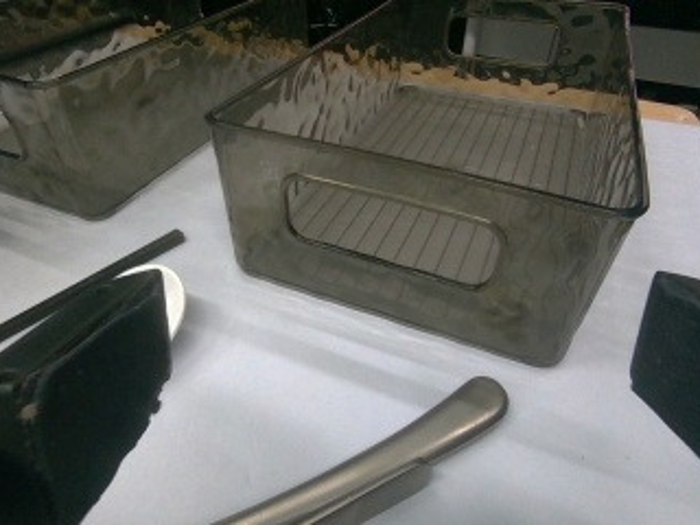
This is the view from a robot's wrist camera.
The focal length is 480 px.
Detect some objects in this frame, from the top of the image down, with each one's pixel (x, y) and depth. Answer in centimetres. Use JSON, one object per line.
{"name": "transparent gray plastic bin", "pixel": [473, 173], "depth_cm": 14.8}
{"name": "white spoon", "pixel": [173, 289], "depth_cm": 18.8}
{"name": "silver metal utensil handle", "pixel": [477, 405], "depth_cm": 16.7}

